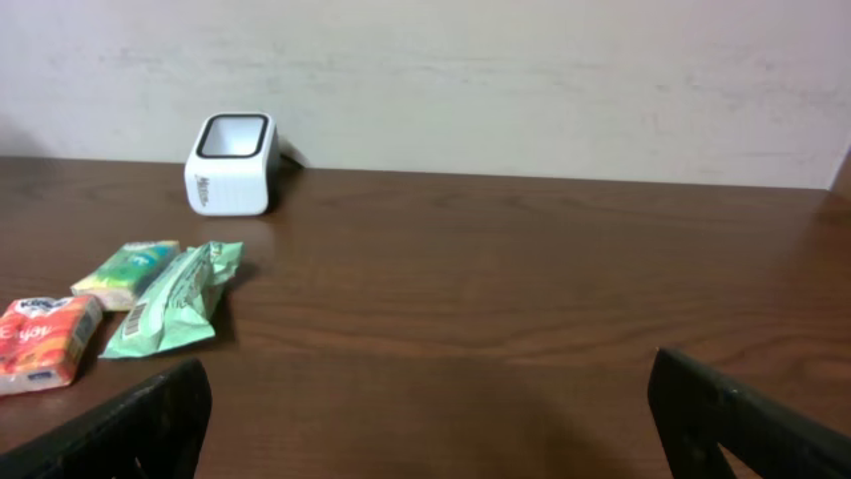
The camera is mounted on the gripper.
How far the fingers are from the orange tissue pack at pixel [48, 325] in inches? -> 12.9in.
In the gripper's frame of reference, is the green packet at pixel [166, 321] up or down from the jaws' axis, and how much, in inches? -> Down by 4.2in.
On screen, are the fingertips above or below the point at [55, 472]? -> Above.
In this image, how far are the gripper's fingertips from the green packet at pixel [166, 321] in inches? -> 10.6in.
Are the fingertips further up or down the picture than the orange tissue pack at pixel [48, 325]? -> Down.
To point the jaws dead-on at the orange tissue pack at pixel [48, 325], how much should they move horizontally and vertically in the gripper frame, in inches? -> Left by 10.2in and down by 4.2in.
